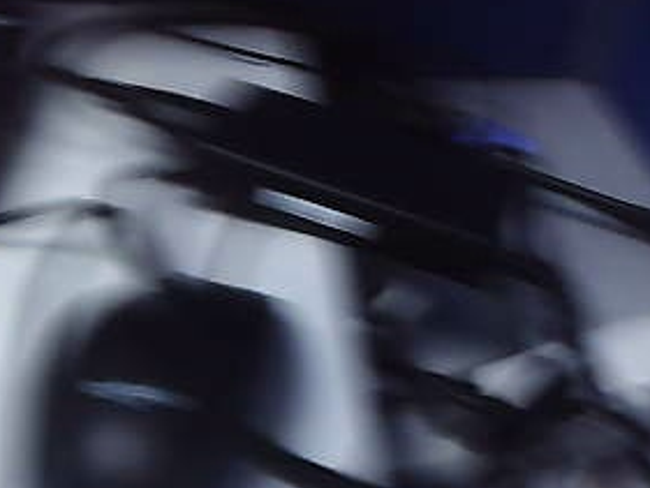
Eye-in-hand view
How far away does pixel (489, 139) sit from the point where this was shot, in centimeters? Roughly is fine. Close to 59 cm.
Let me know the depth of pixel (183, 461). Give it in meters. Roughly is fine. It's roughly 0.26 m from the lens.
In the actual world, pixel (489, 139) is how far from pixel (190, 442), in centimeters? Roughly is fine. My estimate is 37 cm.
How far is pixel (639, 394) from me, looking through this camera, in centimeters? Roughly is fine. The depth is 35 cm.
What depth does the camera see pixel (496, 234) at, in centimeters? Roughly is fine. It's 38 cm away.
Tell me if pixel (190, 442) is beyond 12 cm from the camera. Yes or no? yes
